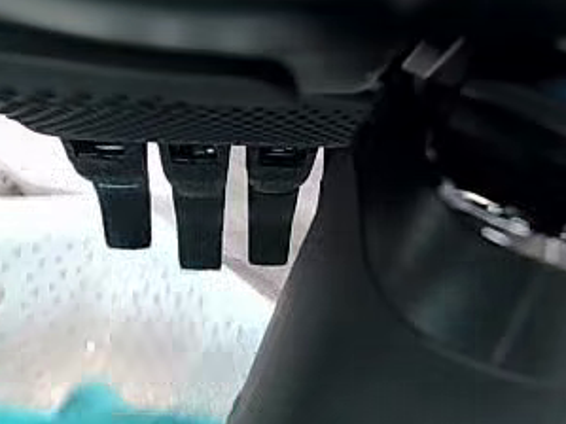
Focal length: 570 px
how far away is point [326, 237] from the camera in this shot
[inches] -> 2.9 inches
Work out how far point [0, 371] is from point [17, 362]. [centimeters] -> 0.9 centimeters
